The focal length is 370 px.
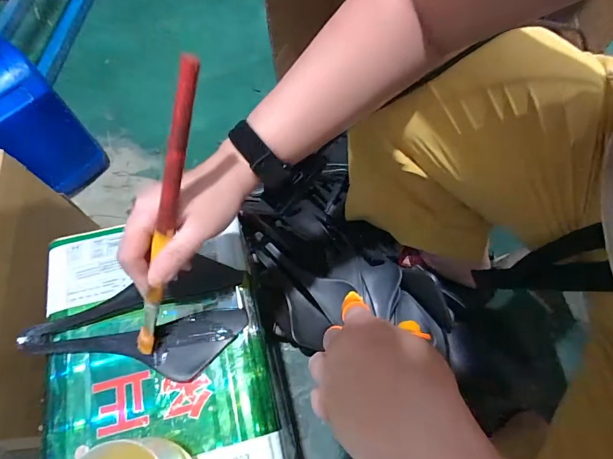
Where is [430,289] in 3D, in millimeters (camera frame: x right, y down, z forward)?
(207, 99, 617)

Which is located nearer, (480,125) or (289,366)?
(480,125)

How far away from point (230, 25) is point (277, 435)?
39.29 inches

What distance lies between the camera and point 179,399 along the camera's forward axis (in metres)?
0.370

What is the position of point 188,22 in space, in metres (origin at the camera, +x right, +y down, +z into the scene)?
(-0.319, -0.562, 1.004)

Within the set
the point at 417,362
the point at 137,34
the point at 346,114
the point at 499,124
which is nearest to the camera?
the point at 417,362

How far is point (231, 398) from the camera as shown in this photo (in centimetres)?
37.3

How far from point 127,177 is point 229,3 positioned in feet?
2.013

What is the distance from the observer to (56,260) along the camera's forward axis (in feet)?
1.439

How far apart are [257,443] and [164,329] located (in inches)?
5.74

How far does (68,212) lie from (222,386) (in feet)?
1.362

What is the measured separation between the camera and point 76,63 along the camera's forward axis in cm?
87.2

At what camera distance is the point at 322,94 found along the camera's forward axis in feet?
0.984

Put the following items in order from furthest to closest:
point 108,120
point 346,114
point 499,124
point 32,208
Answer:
point 108,120 > point 32,208 > point 499,124 > point 346,114

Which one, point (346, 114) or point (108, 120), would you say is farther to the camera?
point (108, 120)

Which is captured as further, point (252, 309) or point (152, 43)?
point (152, 43)

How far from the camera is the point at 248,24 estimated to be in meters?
0.999

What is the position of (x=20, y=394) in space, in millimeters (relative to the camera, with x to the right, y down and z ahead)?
(-338, 196, 439)

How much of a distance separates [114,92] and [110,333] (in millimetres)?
731

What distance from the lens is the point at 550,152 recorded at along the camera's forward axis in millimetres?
357

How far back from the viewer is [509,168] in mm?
369

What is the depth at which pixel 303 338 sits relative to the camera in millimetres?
555

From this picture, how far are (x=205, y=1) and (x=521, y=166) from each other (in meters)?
1.020
